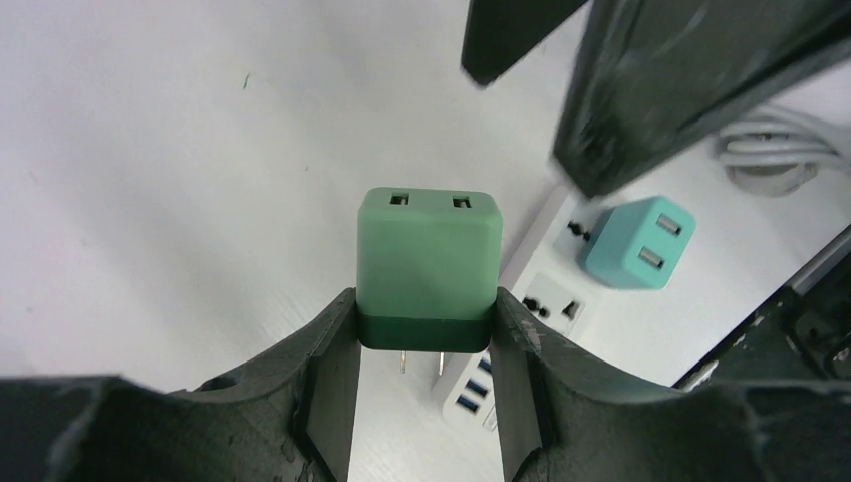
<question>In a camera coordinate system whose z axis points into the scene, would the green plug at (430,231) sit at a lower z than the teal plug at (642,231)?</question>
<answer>Yes</answer>
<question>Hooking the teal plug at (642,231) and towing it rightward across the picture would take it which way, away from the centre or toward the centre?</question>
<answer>Away from the centre</answer>
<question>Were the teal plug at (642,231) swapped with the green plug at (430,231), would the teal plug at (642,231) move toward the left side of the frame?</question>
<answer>Yes</answer>
